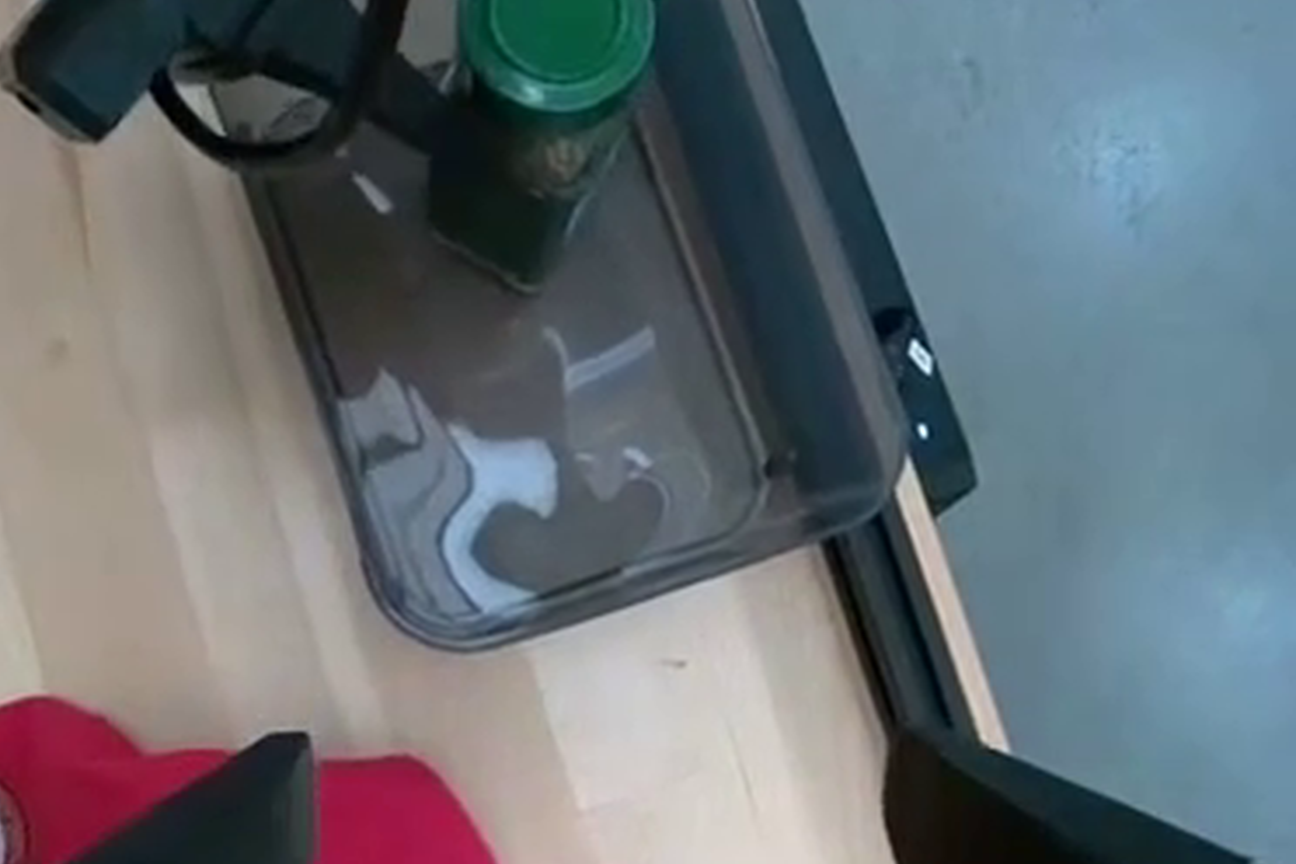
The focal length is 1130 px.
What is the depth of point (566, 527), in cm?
35.7
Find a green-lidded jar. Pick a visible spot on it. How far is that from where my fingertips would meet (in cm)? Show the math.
Where the fingertips would meet: pixel (592, 791), depth ≈ 10.9 cm
Green-lidded jar: pixel (552, 22), depth ≈ 25.4 cm
Forward = object depth - fingertip depth = 25.4 - 10.9 = 14.5 cm
Right of the fingertips ≈ 0.5 cm
Down from the fingertips ≈ -14.9 cm
Total distance = √(forward² + right² + down²) = √(14.5² + 0.5² + (-14.9)²) = 20.8 cm
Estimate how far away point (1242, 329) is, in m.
1.339
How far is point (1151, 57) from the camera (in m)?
1.368
